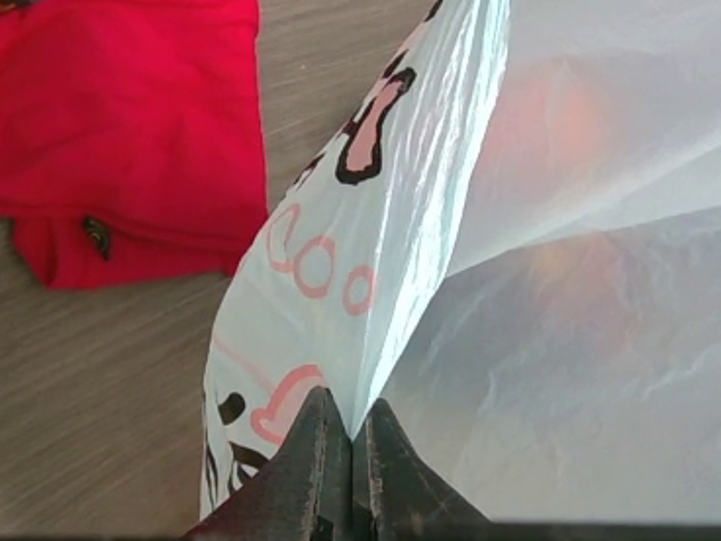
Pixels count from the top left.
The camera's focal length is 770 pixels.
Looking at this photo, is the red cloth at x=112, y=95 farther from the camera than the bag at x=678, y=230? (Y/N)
Y
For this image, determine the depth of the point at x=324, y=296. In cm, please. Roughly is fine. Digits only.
15
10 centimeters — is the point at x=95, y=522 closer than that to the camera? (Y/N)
N
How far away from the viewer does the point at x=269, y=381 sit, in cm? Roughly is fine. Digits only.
16
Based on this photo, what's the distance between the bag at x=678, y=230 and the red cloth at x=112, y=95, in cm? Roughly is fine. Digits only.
28
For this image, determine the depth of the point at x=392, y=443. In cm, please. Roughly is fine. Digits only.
11
